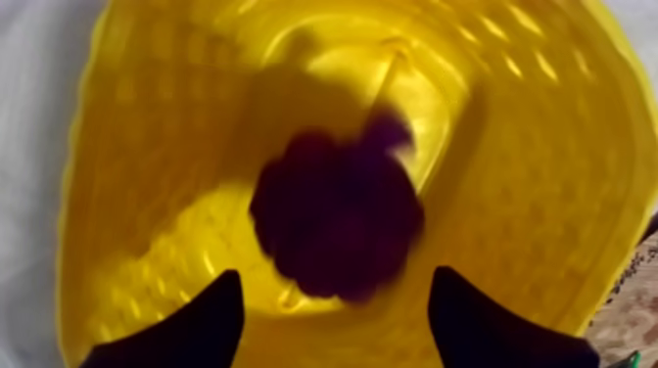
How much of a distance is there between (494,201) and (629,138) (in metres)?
0.082

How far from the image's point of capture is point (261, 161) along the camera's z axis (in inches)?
8.13

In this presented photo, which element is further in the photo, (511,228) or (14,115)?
(14,115)

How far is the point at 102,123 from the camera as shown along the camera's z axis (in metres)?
0.105

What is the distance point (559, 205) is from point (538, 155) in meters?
0.027

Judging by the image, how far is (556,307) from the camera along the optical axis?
13.2 centimetres

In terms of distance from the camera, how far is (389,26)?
0.596 feet

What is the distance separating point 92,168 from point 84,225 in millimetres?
22

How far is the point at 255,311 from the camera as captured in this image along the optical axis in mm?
229

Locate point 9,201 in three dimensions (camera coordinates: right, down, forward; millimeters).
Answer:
(-251, 11, 220)

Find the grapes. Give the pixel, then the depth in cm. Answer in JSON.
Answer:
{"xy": [338, 231], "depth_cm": 20.8}

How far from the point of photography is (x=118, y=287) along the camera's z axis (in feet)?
0.484

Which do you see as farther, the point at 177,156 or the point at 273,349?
the point at 273,349

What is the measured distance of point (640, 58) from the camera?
18.9 cm

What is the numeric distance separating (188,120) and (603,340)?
362 millimetres

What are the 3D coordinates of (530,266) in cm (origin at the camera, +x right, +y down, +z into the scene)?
(9.1, 3.6, 15.2)

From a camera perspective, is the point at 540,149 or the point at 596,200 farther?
the point at 540,149

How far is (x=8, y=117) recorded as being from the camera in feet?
0.653
